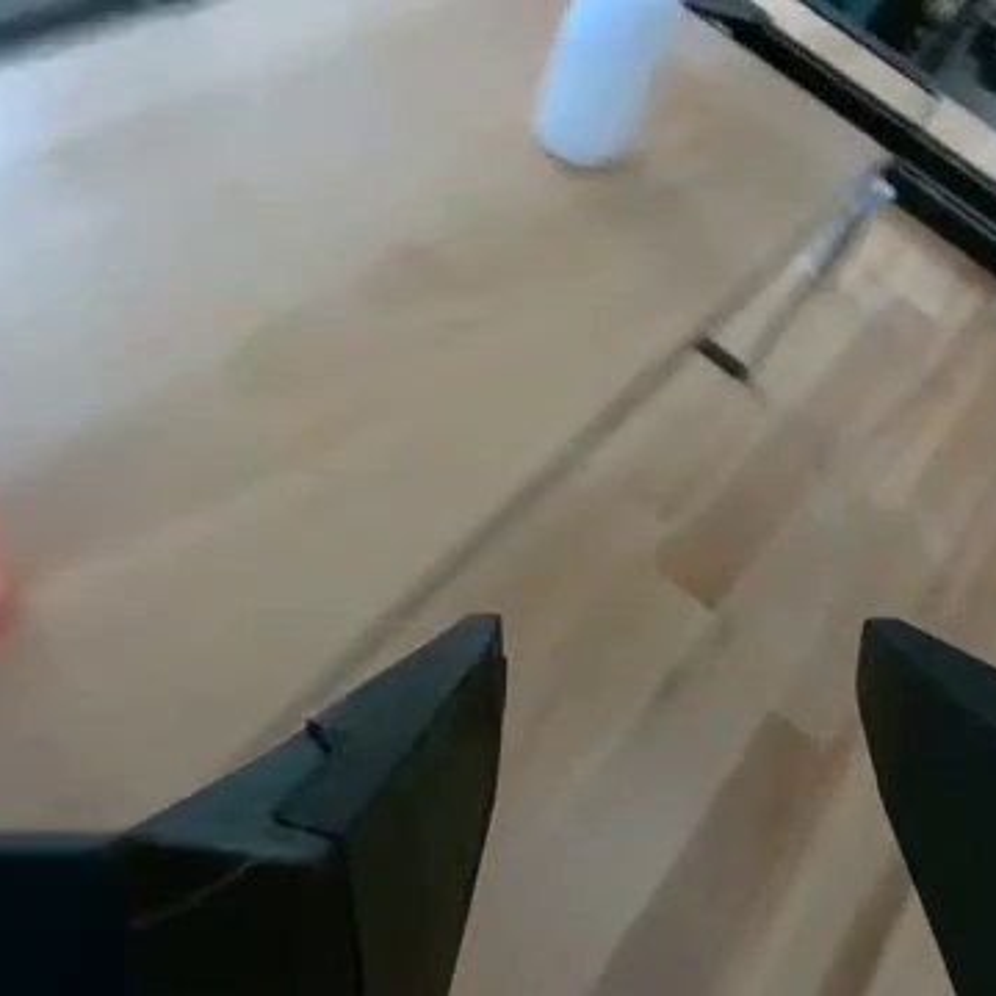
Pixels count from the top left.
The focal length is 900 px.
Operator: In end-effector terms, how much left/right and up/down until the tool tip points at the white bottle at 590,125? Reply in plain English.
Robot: 0.020 m to the left and 0.072 m up in the tool frame.
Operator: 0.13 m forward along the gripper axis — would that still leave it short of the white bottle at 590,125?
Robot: Yep
